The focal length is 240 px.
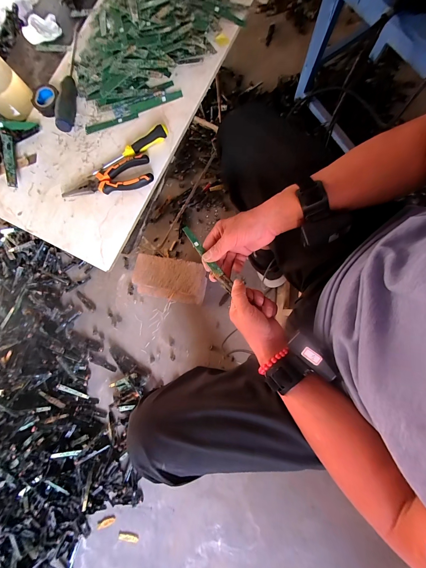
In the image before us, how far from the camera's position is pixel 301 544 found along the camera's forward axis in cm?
68.2

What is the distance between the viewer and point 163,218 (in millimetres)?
863

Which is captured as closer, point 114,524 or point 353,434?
point 353,434

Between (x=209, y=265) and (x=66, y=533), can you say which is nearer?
(x=209, y=265)

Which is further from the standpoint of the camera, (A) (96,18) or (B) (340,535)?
(B) (340,535)

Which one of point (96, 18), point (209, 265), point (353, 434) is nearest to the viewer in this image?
point (353, 434)

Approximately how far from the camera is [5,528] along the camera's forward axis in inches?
24.98

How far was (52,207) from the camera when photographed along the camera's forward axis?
16.47 inches

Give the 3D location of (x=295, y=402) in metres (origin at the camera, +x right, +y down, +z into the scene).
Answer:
(0.106, 0.153, 0.311)

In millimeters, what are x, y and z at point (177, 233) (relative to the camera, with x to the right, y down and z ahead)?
(-127, -180, 865)

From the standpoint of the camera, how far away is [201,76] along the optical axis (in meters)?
0.426

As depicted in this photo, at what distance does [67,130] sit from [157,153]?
162mm

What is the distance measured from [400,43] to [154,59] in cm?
44.4

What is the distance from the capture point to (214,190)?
2.779ft

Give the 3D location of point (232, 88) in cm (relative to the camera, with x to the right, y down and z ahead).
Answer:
(7.1, -70.2, 86.6)

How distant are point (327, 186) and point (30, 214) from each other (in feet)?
1.595

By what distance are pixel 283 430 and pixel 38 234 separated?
1.599 ft

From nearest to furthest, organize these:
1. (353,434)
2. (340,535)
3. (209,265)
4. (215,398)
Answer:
(353,434), (215,398), (209,265), (340,535)

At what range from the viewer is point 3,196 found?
42.6 centimetres

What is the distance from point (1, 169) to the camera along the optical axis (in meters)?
0.428

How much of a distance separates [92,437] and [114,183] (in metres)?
0.755

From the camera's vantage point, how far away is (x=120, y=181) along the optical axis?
0.403m

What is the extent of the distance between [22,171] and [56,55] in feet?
0.845
